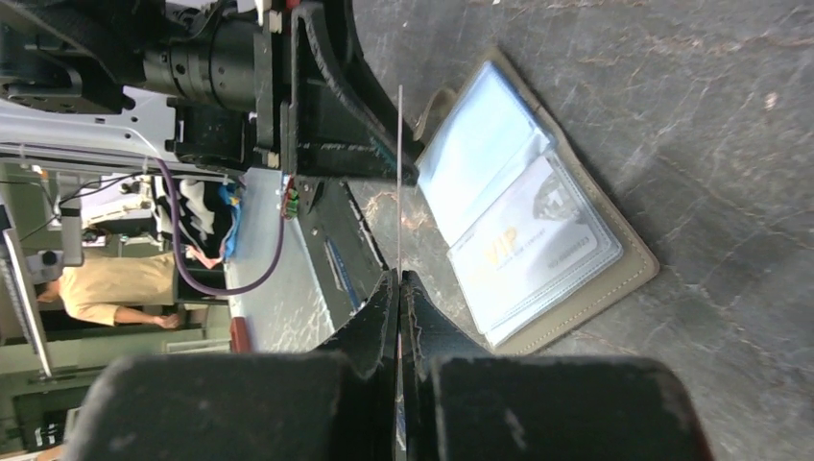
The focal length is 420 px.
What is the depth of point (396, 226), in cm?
34.2
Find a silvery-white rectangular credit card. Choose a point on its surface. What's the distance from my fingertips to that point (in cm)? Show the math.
Where the fingertips would meet: at (400, 278), depth ~ 15.0 cm
Silvery-white rectangular credit card: at (538, 245), depth ~ 20.5 cm
Ahead = object depth - fingertip depth = 20.5 - 15.0 = 5.5 cm
Right of the fingertips ~ 6.7 cm
Down from the fingertips ~ -1.0 cm
Distance = sqrt(ahead**2 + right**2 + down**2) = sqrt(5.5**2 + 6.7**2 + (-1.0)**2) = 8.7 cm
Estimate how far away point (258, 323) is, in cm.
71.0
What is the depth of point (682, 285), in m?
0.159
